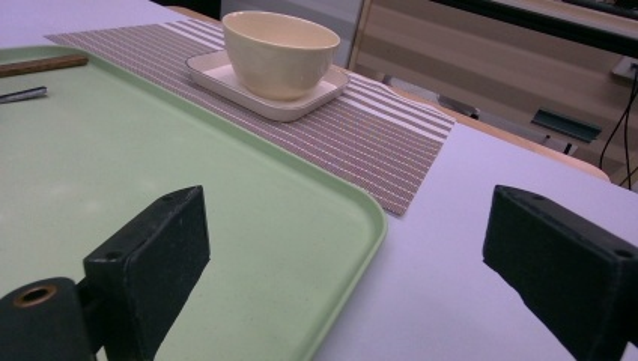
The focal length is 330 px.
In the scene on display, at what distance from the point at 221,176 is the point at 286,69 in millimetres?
131

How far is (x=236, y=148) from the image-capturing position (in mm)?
267

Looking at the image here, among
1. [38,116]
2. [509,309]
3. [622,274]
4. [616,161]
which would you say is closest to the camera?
[622,274]

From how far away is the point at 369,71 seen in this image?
154.7 centimetres

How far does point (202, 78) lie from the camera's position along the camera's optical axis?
33.8 cm

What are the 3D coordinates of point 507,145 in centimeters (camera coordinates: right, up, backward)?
(22.3, 4.1, -38.4)

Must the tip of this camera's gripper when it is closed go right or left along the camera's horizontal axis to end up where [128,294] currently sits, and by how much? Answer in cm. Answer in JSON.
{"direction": "left", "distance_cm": 4.3}

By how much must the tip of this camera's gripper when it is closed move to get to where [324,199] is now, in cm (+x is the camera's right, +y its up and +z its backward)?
(-0.5, -0.7, -12.6)

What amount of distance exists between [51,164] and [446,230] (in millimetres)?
273

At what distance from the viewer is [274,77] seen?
315mm

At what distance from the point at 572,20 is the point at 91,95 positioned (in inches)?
51.66

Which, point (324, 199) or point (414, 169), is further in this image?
point (414, 169)

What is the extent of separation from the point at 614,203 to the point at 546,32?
39.74 inches

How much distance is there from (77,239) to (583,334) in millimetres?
211

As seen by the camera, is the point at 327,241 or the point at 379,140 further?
the point at 379,140

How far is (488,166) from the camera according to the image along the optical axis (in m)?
0.334

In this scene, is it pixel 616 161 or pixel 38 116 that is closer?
pixel 38 116

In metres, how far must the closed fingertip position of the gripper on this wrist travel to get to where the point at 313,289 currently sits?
0.084

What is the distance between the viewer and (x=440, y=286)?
0.650 feet

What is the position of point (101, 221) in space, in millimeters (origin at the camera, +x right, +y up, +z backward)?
(-123, -24, -184)

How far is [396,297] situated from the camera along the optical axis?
0.186m

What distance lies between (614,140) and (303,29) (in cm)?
133.7

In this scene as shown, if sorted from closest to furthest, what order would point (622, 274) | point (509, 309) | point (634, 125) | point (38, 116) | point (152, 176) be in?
point (622, 274), point (509, 309), point (152, 176), point (38, 116), point (634, 125)

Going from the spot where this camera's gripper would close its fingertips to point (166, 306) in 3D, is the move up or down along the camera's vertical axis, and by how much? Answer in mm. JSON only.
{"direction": "down", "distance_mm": 20}

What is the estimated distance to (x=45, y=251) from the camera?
0.163 m

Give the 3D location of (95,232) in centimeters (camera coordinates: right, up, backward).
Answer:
(-12.2, -2.9, -17.7)

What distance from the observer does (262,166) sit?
0.838ft
